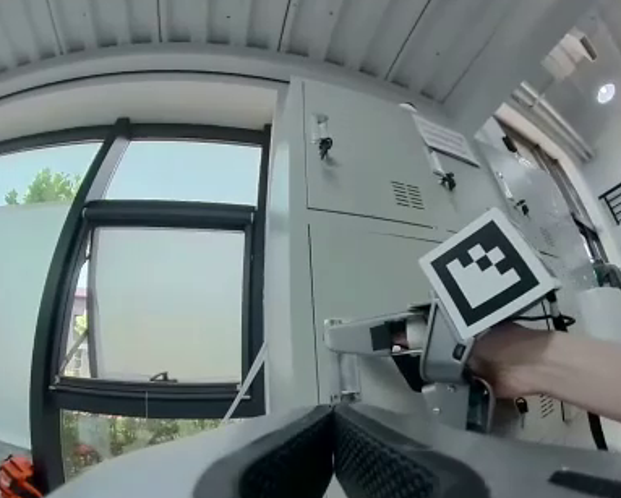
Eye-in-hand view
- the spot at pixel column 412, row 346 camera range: 16.7cm
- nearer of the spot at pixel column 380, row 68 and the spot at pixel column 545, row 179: the spot at pixel column 545, row 179
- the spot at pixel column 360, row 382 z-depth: 27.6cm
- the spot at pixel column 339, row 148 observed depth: 48.5cm
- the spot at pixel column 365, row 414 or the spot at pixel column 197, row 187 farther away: the spot at pixel column 197, row 187
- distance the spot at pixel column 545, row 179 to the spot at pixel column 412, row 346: 128.9cm
